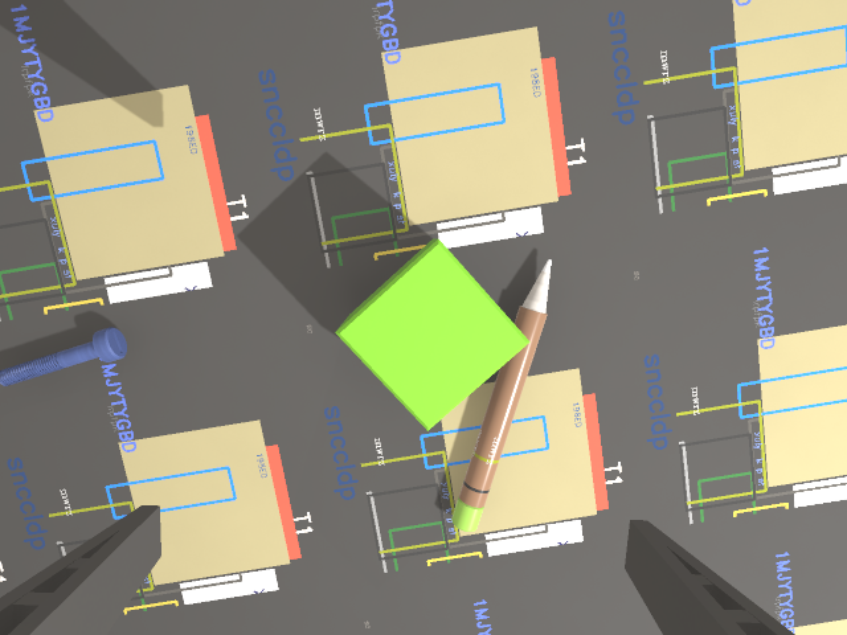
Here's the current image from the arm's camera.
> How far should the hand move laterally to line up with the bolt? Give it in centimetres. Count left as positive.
13.3
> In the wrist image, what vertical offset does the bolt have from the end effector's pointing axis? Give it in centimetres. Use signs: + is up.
1.1
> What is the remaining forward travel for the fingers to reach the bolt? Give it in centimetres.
13.8
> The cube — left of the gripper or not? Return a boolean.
false
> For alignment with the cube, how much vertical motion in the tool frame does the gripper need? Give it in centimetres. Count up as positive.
2.3
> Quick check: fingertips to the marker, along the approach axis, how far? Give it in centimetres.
13.8
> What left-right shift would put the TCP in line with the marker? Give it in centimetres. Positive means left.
-4.5
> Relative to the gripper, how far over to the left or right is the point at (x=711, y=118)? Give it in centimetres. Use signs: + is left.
-14.0
